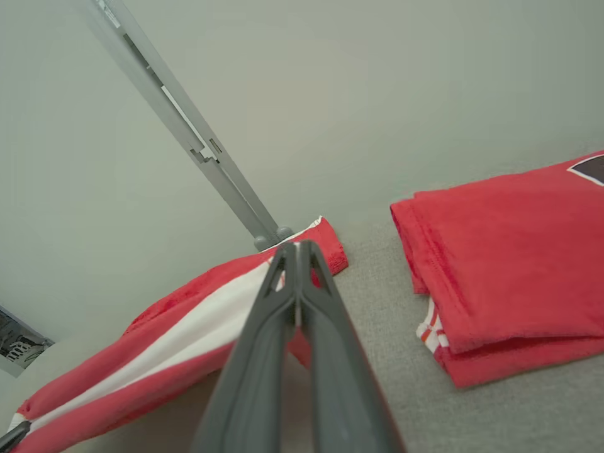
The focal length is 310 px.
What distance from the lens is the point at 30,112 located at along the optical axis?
0.64 m

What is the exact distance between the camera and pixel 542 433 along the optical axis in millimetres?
155

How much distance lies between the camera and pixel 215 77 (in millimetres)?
587

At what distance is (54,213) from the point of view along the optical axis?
0.80 m

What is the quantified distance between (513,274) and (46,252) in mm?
1129

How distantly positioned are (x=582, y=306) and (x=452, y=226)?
95 millimetres

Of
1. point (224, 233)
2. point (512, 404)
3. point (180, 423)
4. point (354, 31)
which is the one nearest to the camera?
point (512, 404)

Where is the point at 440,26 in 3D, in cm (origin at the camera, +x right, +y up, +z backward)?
(23.6, 34.1, -52.7)

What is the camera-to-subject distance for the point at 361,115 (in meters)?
0.61

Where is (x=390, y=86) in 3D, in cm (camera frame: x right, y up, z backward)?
(16.5, 26.2, -58.4)

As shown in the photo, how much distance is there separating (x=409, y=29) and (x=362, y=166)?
10.21 inches

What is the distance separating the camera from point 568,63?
1.791 feet

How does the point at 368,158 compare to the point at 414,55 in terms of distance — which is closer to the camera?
the point at 414,55

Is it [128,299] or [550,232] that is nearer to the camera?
[550,232]

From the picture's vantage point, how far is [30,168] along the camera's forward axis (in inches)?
28.39

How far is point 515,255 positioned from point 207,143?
0.61m

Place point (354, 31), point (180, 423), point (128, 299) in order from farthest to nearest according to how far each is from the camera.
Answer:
1. point (128, 299)
2. point (354, 31)
3. point (180, 423)

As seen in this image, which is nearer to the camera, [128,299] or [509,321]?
[509,321]

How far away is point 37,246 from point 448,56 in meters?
1.15

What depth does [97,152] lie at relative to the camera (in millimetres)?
690

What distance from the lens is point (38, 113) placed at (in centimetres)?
64.1

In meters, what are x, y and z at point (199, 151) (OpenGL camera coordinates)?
(-0.228, 0.166, -0.679)

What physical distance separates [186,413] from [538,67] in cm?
74.4
